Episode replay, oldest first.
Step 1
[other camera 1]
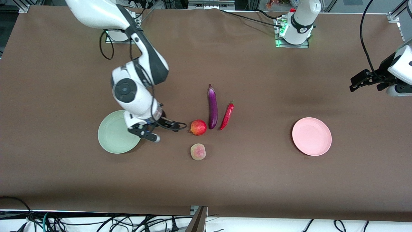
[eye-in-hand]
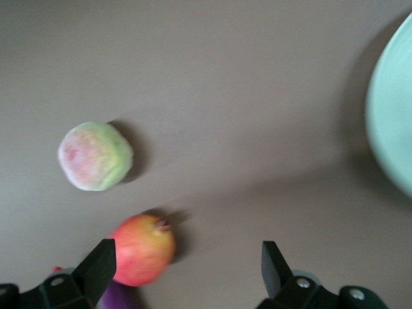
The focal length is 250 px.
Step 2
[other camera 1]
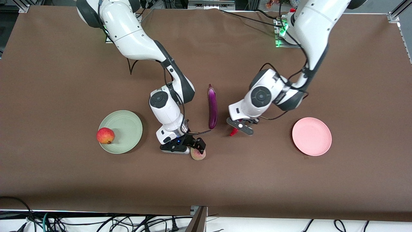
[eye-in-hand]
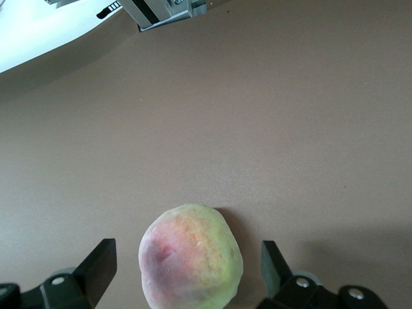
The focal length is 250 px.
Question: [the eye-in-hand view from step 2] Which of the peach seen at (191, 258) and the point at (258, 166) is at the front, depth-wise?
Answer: the peach seen at (191, 258)

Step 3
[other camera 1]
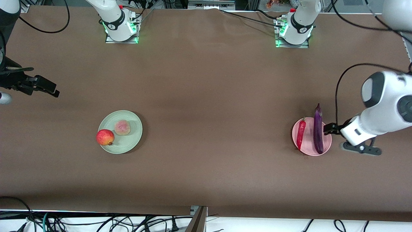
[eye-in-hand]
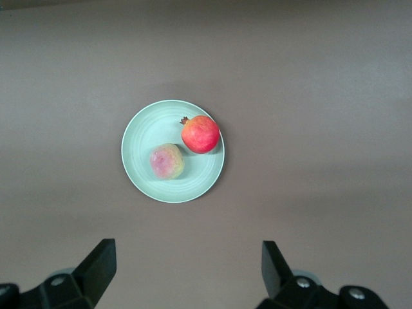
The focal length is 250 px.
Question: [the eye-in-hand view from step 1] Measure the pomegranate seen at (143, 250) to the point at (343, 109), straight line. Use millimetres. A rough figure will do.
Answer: 264 mm

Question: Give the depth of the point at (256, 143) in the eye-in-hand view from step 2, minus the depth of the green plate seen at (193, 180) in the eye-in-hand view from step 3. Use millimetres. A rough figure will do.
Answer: -348 mm

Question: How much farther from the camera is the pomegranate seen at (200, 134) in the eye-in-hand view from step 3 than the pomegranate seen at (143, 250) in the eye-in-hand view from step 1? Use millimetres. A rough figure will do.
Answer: 221 mm

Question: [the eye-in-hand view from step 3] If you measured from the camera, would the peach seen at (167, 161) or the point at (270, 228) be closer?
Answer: the peach seen at (167, 161)

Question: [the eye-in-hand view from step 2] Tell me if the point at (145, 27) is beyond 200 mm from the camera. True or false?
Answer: true

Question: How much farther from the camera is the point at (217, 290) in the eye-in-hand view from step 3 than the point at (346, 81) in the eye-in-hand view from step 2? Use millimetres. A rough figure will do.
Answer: 403 mm

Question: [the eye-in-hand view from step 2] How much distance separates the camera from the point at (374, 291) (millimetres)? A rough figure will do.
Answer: 168 mm

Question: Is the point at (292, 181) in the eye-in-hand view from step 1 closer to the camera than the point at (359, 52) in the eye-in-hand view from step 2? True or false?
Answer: false

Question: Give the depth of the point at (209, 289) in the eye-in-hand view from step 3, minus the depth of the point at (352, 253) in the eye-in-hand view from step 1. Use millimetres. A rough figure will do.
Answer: 316 mm

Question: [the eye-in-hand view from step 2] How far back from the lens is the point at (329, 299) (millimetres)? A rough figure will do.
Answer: 101 mm

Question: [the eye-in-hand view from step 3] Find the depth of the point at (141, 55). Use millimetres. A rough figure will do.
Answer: 550 mm

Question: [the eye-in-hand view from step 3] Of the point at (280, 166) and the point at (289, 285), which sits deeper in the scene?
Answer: the point at (280, 166)

